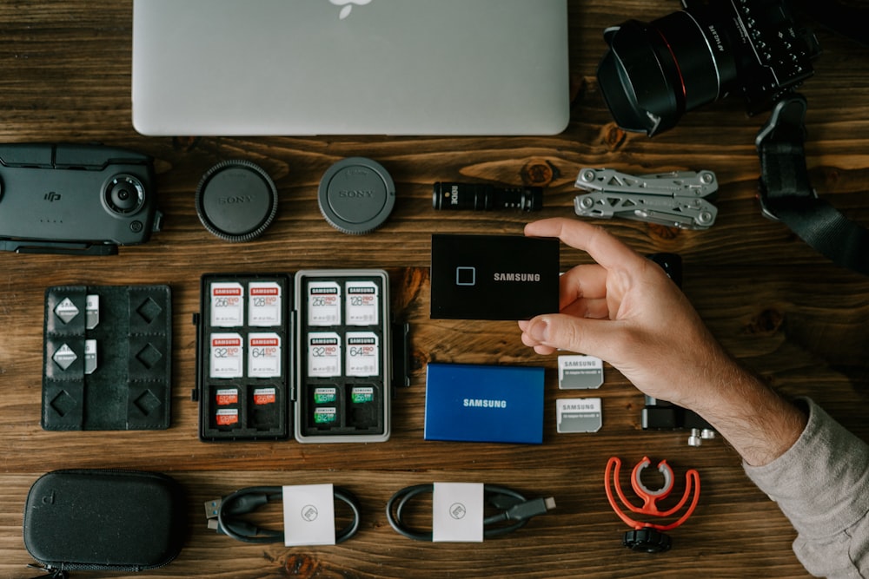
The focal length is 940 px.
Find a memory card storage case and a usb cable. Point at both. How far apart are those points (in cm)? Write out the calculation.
Memory card storage case: at (295, 356), depth ≈ 66.6 cm
Usb cable: at (492, 498), depth ≈ 67.3 cm
Offset in the image plane ≈ 17.4 cm
Depth offset = 67.3 − 66.6 = 0.7 cm
Total distance = √(offset in the image plane² + depth offset²) = √(17.4² + 0.7²) = 17.4 cm
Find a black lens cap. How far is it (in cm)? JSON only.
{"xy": [236, 200], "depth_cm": 66.6}
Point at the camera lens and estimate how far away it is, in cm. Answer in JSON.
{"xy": [666, 69], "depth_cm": 63.4}
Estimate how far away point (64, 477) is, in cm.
65.3
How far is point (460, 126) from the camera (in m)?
0.66
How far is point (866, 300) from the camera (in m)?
0.70
